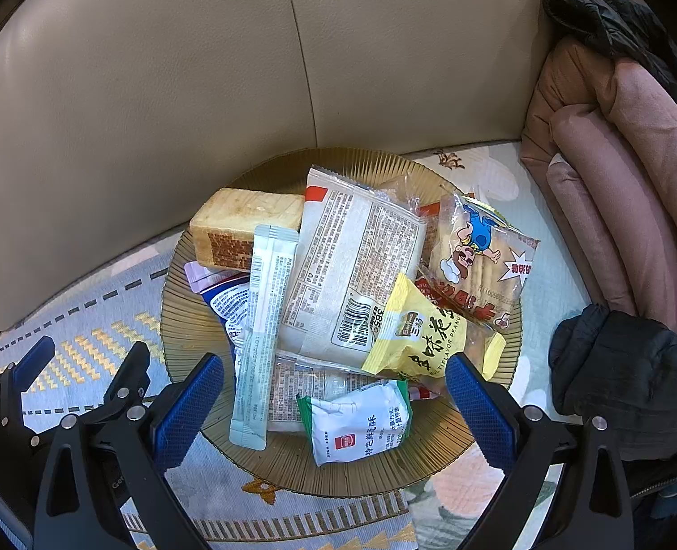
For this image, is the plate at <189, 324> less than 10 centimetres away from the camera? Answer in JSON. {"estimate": false}
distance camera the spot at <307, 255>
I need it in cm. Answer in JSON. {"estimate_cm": 19.3}
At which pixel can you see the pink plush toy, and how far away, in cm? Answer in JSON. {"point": null, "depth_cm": null}
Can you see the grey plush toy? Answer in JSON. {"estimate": false}
